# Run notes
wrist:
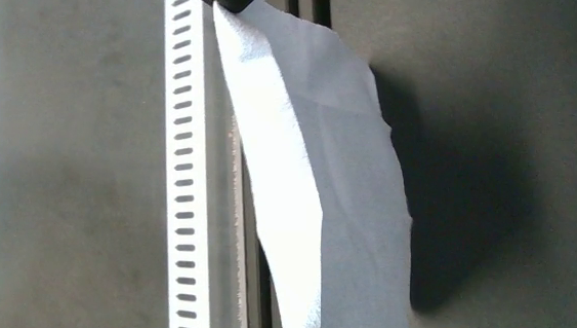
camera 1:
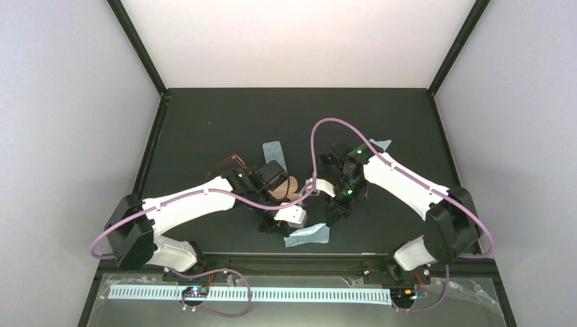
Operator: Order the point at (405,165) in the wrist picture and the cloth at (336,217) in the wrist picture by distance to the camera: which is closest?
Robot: In the depth comparison of the point at (405,165) in the wrist picture and the cloth at (336,217) in the wrist picture, the closer one is the cloth at (336,217) in the wrist picture.
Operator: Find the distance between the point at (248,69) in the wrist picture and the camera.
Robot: Relative to the camera, the point at (248,69) in the wrist picture sits at a depth of 13.0 cm.
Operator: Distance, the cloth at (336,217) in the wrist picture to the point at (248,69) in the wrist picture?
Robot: The cloth at (336,217) in the wrist picture and the point at (248,69) in the wrist picture sit about 5.0 cm from each other.
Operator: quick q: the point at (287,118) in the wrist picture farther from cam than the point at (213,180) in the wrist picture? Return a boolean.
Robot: False
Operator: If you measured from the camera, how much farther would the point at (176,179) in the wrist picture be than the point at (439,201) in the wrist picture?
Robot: The point at (176,179) in the wrist picture sits deeper in the scene than the point at (439,201) in the wrist picture, by 10.0 cm.
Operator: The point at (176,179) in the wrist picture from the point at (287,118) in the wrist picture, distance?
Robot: The direct distance between the point at (176,179) in the wrist picture and the point at (287,118) in the wrist picture works out to 20.4 cm.
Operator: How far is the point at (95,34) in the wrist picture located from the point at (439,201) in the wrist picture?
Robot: Going straight from the point at (95,34) in the wrist picture to the point at (439,201) in the wrist picture covers 31.9 cm.
